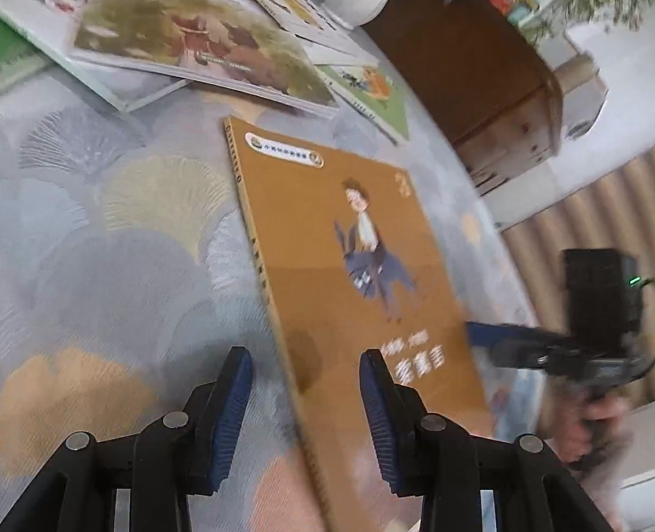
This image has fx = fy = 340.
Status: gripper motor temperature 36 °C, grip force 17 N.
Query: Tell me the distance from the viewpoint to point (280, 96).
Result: ~17 cm
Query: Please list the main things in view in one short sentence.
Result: The photo shows a brown illustrated book, several other books, a tablecloth, dark gripper jaws, a second gripper and a wooden piece of furniture.
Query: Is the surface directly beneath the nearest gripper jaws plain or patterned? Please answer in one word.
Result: Patterned
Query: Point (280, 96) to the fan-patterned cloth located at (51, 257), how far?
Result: ~15 cm
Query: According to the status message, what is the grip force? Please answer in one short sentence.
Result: The grip force is 17 N.
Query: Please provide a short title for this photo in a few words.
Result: Grippers beside a brown book
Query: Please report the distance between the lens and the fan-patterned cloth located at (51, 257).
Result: ~8 cm
